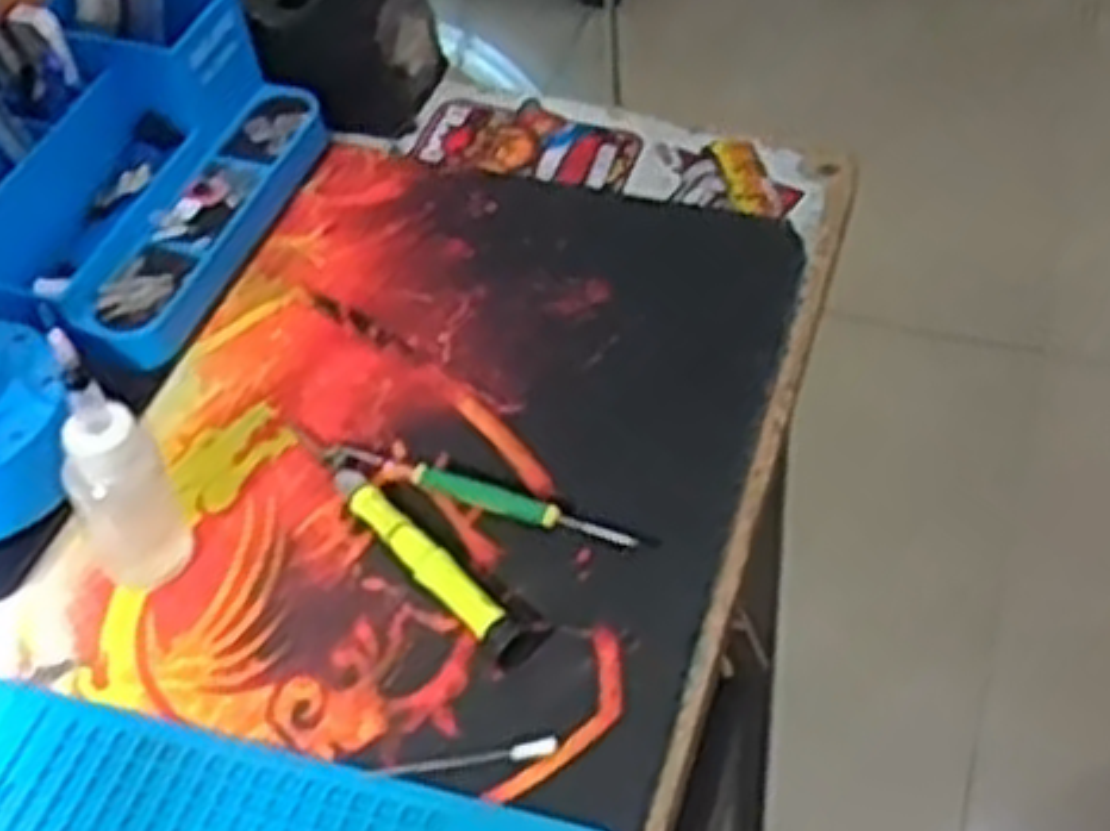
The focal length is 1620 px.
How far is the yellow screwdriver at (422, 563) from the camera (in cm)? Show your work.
Edge pixels: (296, 425), (527, 656)
Real span parallel to the image plane ≈ 11.1 cm
Apparent span = √((527 − 296)² + (656 − 425)²) = 327 px
Distance from the camera = focal length × real span ÷ apparent span = 1620 × 11.1 ÷ 327 = 55.0 cm
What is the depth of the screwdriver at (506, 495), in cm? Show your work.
Edge pixels: (332, 448), (648, 544)
Real span parallel to the image plane ≈ 11.5 cm
Apparent span = √((648 − 332)² + (544 − 448)²) = 330 px
Distance from the camera = focal length × real span ÷ apparent span = 1620 × 11.5 ÷ 330 = 56.5 cm
